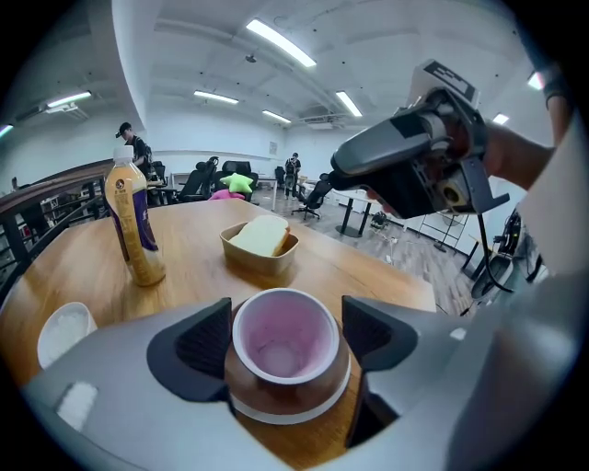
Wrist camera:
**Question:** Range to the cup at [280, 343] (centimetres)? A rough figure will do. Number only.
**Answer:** 13

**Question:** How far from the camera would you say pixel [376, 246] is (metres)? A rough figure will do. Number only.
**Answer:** 2.28

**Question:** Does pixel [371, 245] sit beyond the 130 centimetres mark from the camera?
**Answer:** Yes.

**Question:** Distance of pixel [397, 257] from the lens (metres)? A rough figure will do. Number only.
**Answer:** 2.01

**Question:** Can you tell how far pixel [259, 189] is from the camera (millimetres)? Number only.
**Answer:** 5589

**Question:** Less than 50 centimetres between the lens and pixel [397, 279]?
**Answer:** Yes.

